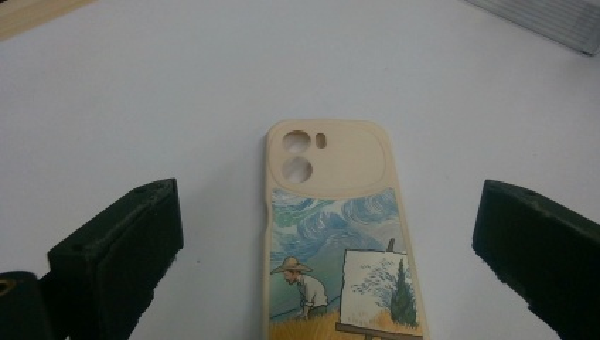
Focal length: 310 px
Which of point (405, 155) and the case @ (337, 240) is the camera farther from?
point (405, 155)
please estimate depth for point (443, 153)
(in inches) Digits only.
8.4
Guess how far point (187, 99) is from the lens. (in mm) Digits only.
227
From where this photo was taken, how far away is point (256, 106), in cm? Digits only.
22.7
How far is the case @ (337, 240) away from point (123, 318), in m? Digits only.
0.120
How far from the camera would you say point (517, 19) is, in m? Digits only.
0.302
